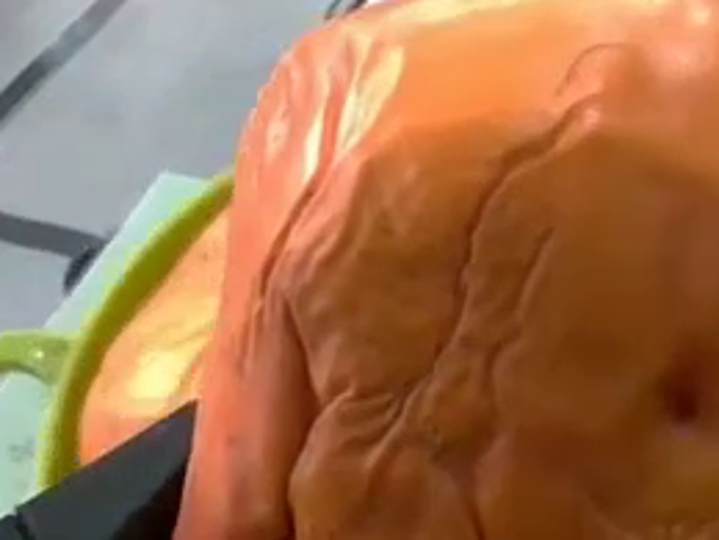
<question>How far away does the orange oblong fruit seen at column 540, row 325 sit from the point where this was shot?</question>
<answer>65 millimetres</answer>
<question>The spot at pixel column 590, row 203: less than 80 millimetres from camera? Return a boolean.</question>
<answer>True</answer>
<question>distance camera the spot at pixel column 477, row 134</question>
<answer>65 millimetres</answer>
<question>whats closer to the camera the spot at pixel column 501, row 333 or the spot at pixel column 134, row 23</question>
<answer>The spot at pixel column 501, row 333</answer>
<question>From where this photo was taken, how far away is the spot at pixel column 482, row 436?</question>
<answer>67 millimetres</answer>
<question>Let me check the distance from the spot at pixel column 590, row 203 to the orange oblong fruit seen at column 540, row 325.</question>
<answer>9 millimetres</answer>
